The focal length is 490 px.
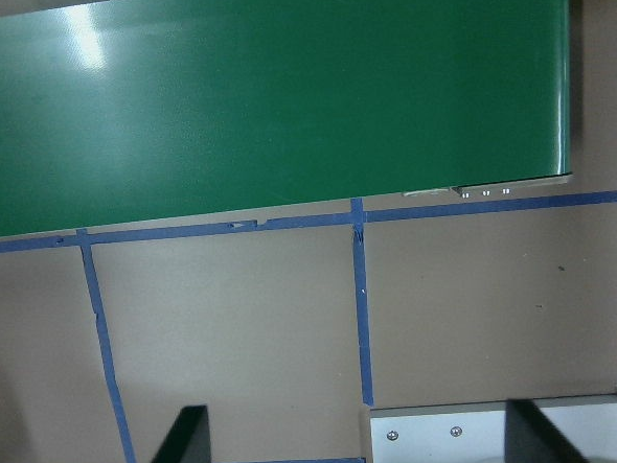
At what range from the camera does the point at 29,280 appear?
45.3cm

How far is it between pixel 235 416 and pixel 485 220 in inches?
11.85

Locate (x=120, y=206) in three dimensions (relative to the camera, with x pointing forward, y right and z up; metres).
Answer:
(0.355, -0.136, 0.018)

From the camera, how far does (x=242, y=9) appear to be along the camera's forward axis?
0.322m

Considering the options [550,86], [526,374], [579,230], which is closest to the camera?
[550,86]

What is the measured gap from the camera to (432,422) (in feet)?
1.494

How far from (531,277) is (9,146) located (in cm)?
42.9

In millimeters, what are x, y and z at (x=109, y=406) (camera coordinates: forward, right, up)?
(482, -197, -173)

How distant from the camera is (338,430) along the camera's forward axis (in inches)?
18.67

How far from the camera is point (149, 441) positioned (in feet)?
1.606

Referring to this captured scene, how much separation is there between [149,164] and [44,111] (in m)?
0.081

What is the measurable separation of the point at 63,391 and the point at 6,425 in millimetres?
78

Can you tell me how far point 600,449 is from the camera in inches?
17.85

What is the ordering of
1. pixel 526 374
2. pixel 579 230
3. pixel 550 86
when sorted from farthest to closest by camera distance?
pixel 526 374 > pixel 579 230 > pixel 550 86

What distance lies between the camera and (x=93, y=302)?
45.4 cm

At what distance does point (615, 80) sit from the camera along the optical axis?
38.3 centimetres

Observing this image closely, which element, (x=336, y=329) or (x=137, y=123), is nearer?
(x=137, y=123)

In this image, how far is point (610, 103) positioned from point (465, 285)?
18.8 centimetres

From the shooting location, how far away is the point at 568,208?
0.410m

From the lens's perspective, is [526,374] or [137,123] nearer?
[137,123]

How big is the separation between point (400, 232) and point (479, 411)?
0.620 ft

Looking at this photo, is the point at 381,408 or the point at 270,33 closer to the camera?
the point at 270,33

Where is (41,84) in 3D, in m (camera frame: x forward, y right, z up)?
(0.340, -0.184, 0.102)
